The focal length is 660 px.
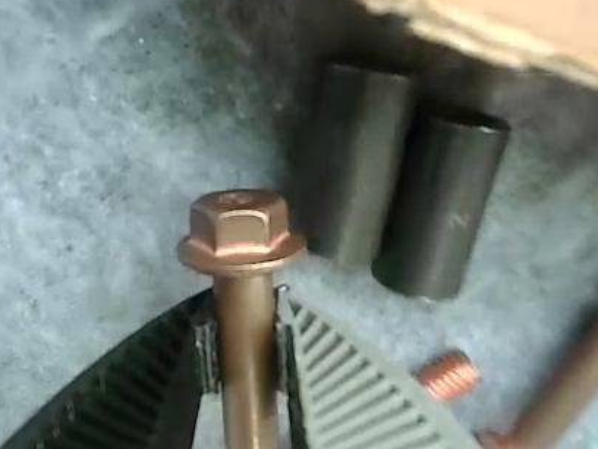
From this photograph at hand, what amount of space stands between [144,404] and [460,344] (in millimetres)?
80

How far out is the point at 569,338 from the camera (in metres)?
0.155

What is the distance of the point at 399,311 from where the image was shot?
0.146 m

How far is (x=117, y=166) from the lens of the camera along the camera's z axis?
12.5 cm

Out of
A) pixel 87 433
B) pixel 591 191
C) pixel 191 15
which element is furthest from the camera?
pixel 591 191

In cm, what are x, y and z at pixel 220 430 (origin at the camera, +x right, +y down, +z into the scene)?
(-1.8, 4.7, 15.2)

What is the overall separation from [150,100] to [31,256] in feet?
0.131

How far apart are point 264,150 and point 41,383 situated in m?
0.070

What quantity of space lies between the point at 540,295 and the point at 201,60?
0.291 feet

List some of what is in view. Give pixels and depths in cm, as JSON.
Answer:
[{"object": "copper bolt", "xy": [242, 232], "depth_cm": 10.6}]

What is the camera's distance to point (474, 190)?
123mm

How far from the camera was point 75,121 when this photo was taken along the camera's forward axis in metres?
0.120

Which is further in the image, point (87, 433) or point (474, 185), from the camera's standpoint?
point (474, 185)

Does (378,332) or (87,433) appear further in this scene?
(378,332)

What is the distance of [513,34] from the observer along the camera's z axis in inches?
2.99

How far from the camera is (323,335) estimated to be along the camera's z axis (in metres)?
0.112

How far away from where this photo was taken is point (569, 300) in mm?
151

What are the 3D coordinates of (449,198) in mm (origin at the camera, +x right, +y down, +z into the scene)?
(27, -5, 122)
